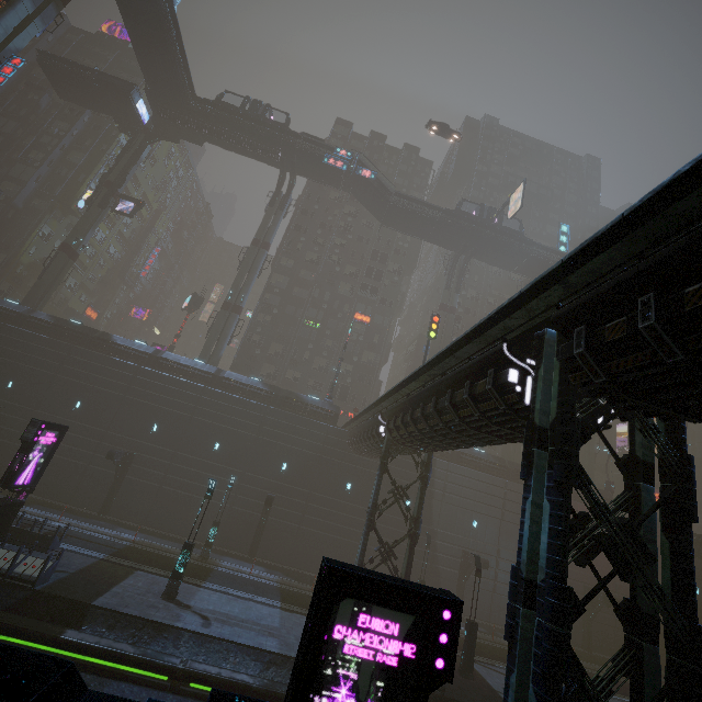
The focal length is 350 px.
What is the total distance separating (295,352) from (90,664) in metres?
34.3

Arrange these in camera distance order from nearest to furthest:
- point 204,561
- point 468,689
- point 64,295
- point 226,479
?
point 468,689 < point 204,561 < point 226,479 < point 64,295

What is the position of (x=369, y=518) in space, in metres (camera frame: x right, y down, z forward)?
(0.97, 8.93, 18.73)

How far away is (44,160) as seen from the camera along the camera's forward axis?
47000 mm

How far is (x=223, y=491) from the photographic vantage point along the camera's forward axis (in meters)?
29.6

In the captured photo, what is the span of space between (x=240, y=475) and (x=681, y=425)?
29576 mm

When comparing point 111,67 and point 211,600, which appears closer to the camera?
point 211,600

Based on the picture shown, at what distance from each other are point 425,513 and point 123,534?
78.5ft

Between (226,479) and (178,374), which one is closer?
(226,479)

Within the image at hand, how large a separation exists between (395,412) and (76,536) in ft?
68.5

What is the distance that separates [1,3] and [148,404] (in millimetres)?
31528

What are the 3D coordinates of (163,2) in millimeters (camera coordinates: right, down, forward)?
(-16709, -31114, 31359)

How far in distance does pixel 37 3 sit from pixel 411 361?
166ft

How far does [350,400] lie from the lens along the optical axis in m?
45.5

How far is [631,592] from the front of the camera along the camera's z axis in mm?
7301

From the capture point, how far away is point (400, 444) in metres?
19.3

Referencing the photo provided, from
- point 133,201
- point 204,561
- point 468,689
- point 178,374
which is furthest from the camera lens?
point 133,201

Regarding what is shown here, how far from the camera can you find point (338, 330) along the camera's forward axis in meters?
48.3

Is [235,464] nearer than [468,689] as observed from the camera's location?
No

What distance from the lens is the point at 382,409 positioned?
72.1ft

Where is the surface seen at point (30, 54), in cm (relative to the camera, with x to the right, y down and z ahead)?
(-4779, -4419, 5228)

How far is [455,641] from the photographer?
5.36 meters

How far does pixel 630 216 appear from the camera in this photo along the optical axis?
5.37 meters
